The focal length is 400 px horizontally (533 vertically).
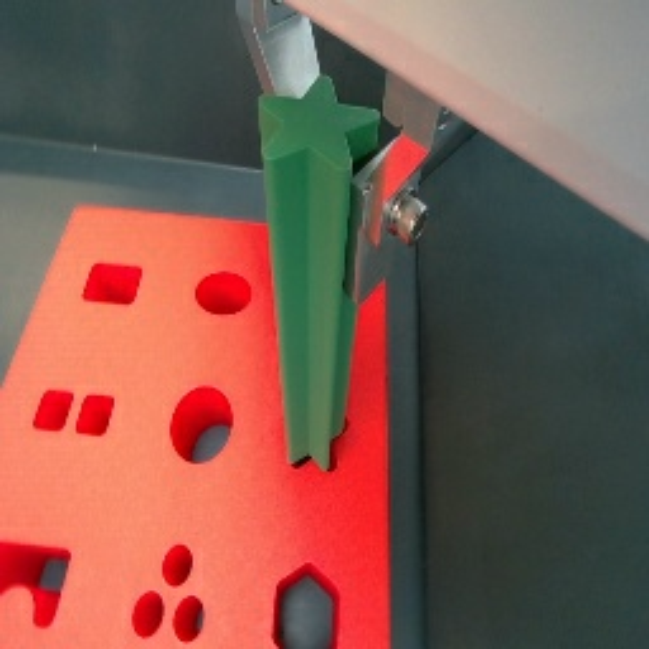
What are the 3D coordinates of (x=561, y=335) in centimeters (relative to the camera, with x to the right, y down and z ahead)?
(13.5, 0.5, 21.7)

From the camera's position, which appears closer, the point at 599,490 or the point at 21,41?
the point at 599,490

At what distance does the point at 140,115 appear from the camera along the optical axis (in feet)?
1.182

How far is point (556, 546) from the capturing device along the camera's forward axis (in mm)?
186

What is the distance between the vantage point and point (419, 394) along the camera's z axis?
28.8 cm

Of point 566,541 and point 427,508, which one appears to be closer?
point 566,541

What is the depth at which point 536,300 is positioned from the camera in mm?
236

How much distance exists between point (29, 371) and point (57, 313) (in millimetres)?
32

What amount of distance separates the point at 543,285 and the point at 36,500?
0.299 meters

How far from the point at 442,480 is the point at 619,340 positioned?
0.112m

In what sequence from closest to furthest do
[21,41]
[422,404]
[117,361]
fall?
[117,361], [422,404], [21,41]

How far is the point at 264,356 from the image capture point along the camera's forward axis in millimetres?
247

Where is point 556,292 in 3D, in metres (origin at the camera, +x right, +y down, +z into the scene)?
(0.139, -0.014, 0.227)

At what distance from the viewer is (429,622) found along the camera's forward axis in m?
0.225

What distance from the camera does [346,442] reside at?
0.227 metres

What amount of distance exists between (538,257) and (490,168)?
0.264ft

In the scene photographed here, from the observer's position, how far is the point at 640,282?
0.641 feet

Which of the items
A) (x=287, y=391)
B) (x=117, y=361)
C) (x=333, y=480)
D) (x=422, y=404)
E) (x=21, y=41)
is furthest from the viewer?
(x=21, y=41)

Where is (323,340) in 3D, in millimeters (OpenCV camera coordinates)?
(2, 5, 153)

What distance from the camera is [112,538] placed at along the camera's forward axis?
0.663ft

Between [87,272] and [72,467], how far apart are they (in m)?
0.101

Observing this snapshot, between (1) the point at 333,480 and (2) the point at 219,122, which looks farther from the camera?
(2) the point at 219,122

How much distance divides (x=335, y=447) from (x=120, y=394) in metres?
0.129
